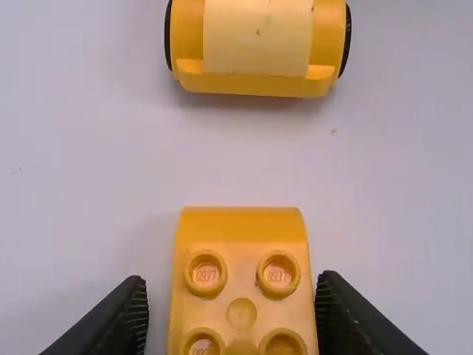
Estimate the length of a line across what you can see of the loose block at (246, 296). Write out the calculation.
Actual size ≈ 3.1 cm
Endpoints: (172, 296), (313, 296)
Size in the image = 313 − 172 = 141 px
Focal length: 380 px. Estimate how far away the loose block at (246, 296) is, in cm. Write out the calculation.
Distance from the camera = focal length × actual size ÷ size in the image = 380 × 3.1 ÷ 141 = 8.4 cm
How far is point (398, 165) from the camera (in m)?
0.124
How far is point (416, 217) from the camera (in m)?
0.114
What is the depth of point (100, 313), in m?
0.071
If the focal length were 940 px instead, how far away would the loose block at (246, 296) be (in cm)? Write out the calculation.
Distance from the camera = focal length × actual size ÷ size in the image = 940 × 3.1 ÷ 141 = 20.7 cm
